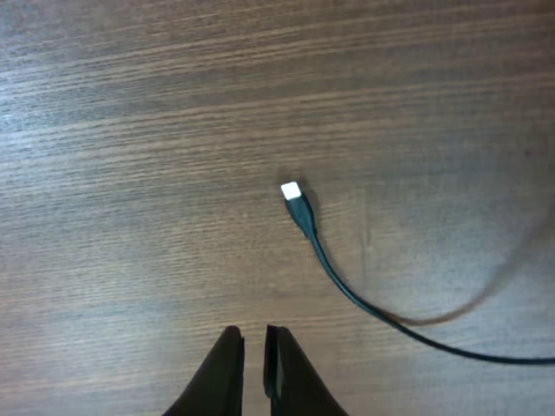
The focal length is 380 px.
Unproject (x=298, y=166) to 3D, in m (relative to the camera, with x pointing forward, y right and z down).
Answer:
(0.170, 0.009, -0.019)

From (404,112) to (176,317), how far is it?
15.0 centimetres

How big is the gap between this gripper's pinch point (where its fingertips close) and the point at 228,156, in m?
0.09

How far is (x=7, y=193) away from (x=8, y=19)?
0.07m

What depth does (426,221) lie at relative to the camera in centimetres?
18.4

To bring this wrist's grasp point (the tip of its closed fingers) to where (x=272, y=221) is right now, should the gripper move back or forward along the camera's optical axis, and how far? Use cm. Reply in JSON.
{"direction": "forward", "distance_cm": 8.5}

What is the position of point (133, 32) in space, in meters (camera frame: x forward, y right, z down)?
(0.146, -0.058, -0.070)

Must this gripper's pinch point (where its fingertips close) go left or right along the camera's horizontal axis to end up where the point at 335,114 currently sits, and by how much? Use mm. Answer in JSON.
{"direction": "right", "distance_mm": 30}

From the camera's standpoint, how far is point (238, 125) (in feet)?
0.53

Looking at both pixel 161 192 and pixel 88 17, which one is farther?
pixel 161 192

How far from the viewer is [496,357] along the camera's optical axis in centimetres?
21.8

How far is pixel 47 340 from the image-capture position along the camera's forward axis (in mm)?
198

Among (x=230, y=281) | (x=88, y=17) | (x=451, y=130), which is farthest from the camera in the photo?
(x=230, y=281)

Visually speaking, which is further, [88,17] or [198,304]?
[198,304]

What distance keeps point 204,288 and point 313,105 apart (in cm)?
10.4

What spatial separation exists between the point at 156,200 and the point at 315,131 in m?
0.08

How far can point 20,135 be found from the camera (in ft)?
0.52

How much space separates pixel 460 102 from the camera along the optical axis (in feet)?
0.54

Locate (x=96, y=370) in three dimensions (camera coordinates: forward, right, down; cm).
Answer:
(20.7, -10.3, 9.2)

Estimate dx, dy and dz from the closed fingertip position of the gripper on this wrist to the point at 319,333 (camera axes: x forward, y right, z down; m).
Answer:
(0.110, 0.028, 0.034)

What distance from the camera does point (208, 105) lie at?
0.519 ft

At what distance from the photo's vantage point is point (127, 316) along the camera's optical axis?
19.4cm

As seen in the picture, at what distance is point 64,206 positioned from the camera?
170mm

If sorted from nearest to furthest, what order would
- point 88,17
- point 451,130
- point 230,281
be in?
1. point 88,17
2. point 451,130
3. point 230,281

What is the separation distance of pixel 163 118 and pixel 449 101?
12.3cm

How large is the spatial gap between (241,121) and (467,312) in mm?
157

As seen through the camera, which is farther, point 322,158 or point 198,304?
point 198,304
